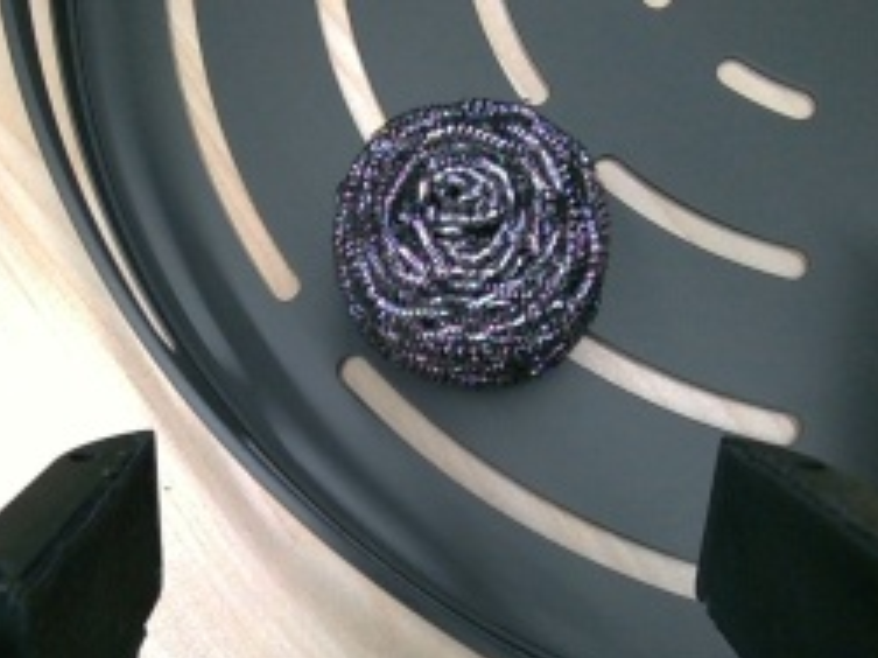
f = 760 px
**Would you mind estimating how wide the scouring ball is?
a. 11.8 centimeters
b. 1.2 centimeters
c. 2.5 centimeters
d. 5.4 centimeters**
d

**Which of the tray and the scouring ball is at the greater distance from the camera?
a. the tray
b. the scouring ball**
a

